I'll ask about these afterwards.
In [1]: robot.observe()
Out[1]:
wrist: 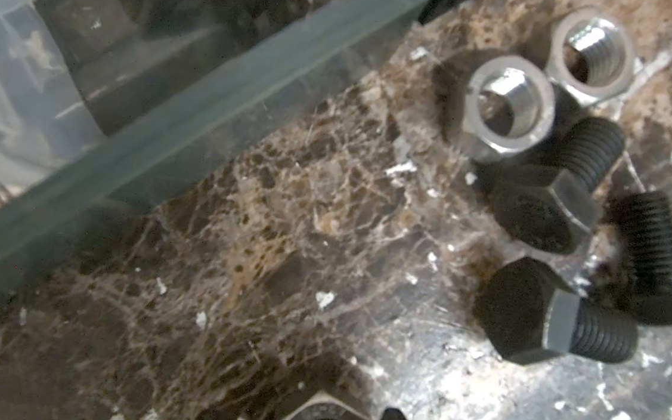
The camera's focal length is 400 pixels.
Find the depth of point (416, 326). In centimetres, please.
11.3 cm.
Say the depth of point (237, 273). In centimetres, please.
10.7 cm.
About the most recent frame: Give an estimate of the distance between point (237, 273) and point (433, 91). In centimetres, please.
7.3 cm.
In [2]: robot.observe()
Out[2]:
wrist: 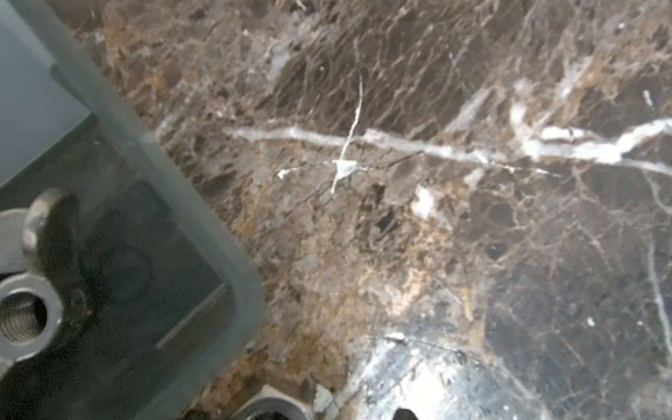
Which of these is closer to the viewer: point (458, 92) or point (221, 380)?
Point (221, 380).
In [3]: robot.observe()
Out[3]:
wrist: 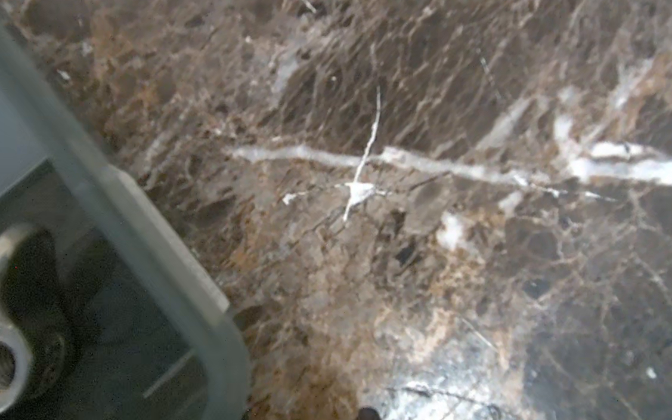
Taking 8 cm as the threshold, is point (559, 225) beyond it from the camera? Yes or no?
Yes.
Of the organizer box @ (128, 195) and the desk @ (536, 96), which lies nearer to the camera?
The organizer box.
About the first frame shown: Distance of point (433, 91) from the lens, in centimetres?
11.8 cm.
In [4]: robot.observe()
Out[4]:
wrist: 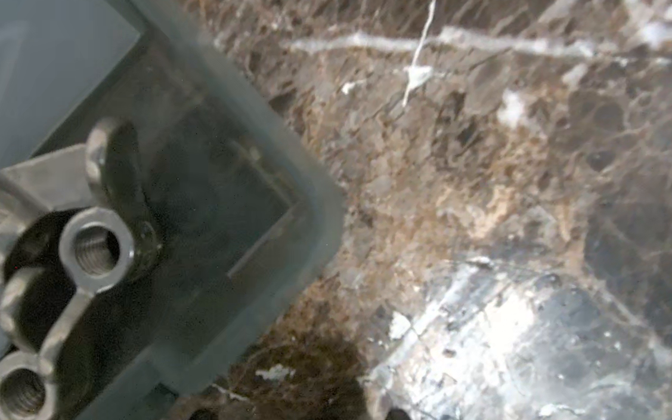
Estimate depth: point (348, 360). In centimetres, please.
11.1 cm.
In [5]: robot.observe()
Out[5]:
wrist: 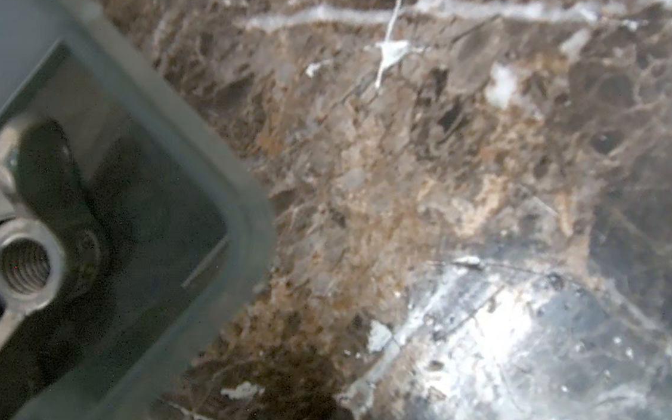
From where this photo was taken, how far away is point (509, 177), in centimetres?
9.8 cm.
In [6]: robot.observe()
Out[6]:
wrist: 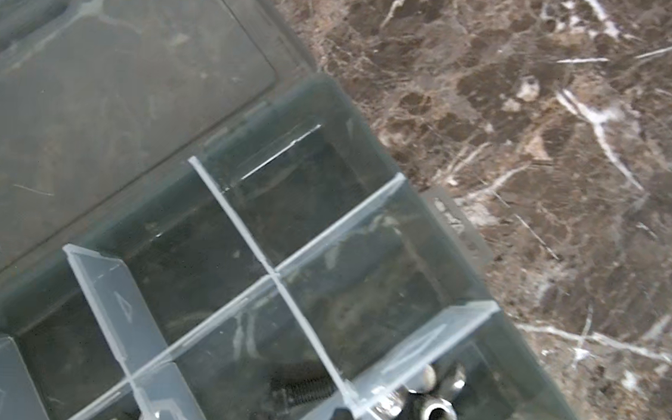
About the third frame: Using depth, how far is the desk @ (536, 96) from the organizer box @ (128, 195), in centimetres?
10.9 cm.
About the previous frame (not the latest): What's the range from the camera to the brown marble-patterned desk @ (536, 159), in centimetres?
9.8 cm.
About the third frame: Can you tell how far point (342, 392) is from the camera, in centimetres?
10.3 cm.
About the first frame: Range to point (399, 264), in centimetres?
11.3 cm.
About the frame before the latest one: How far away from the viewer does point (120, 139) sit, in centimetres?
9.1 cm.
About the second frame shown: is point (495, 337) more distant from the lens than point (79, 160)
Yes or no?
Yes.
